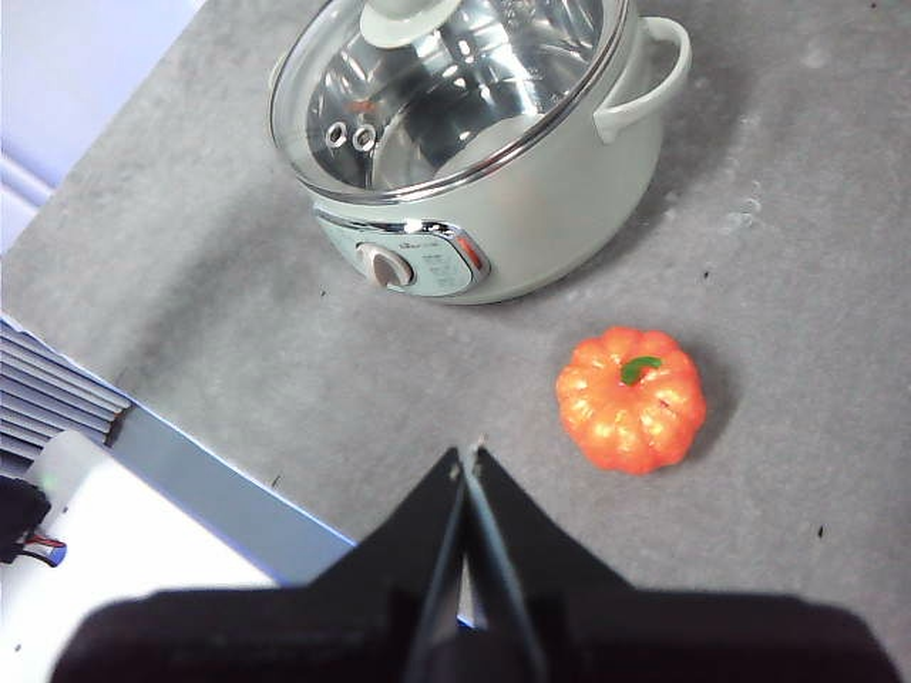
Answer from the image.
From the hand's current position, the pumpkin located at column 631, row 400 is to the right.
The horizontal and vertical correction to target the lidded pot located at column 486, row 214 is 0.5 in right and 0.3 in up.
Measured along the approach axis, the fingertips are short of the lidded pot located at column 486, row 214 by 9.7 in.
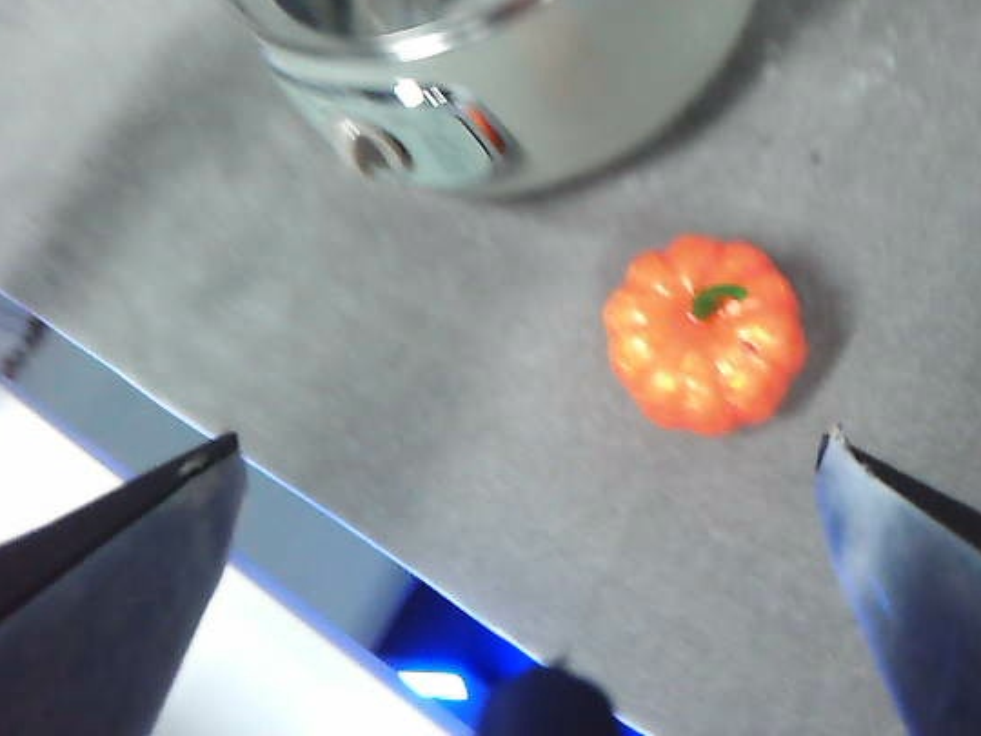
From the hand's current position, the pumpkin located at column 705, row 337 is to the right.
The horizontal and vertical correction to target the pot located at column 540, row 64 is 0.1 in right and 1.6 in up.
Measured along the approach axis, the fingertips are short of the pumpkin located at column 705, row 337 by 6.8 in.
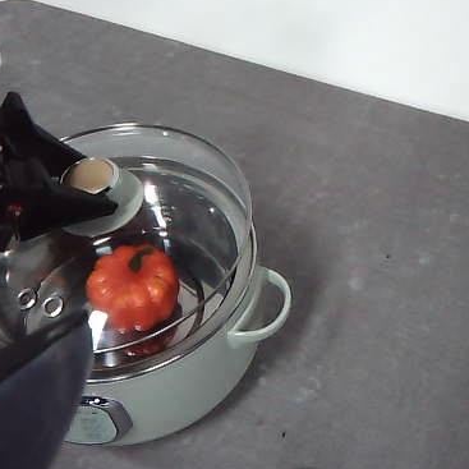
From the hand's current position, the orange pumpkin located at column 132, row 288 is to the left.
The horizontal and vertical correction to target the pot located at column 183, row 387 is 3.5 in left and 8.6 in down.
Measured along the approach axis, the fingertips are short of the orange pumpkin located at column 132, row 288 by 12.8 in.
